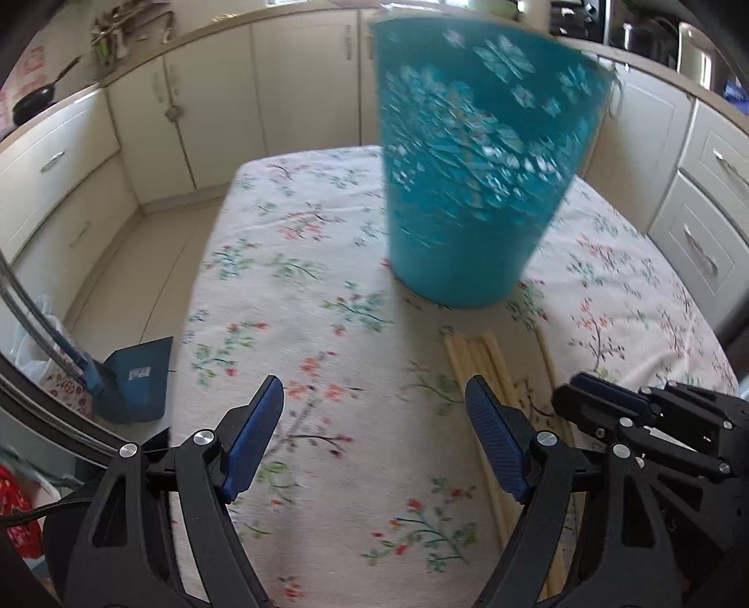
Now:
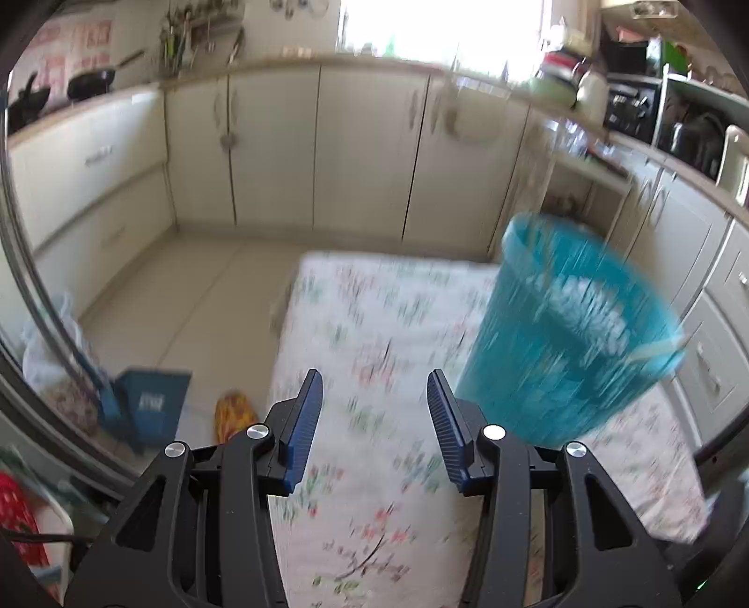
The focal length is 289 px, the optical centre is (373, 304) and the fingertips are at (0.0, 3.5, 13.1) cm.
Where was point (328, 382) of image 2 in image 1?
[254, 245]
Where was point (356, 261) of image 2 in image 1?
[289, 156]
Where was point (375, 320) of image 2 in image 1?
[305, 191]
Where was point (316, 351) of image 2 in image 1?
[243, 226]
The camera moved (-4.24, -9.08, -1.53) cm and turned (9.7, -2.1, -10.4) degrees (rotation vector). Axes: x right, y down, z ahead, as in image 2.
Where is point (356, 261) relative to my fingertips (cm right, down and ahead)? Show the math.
Match in image 1: (289, 156)
Lens distortion: too large to triangulate
Depth ≈ 37.0 cm
Right of the camera = (x - centre x) × depth / focal length = (356 - 373) × 37.0 / 289 = -2.2 cm
Down from the camera = (y - centre y) × depth / focal length = (261 - 304) × 37.0 / 289 = -5.5 cm
From the fingertips = (right, down, depth) - fingertips = (-2.2, -5.5, 37.0) - (0.0, 3.5, 13.1) = (-2.2, -9.0, 23.9) cm
Between the fingers? no
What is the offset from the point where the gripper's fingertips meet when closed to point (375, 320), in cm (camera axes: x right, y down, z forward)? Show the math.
Match in image 1: (305, 191)
Lens distortion: too large to triangulate
Depth ≈ 29.8 cm
Right of the camera = (x - centre x) × depth / focal length = (375 - 373) × 29.8 / 289 = 0.2 cm
Down from the camera = (y - centre y) × depth / focal length = (320 - 304) × 29.8 / 289 = 1.6 cm
From the fingertips = (right, down, depth) - fingertips = (0.2, 1.6, 29.8) - (0.0, 3.5, 13.1) = (0.2, -1.9, 16.7) cm
Between the fingers? no
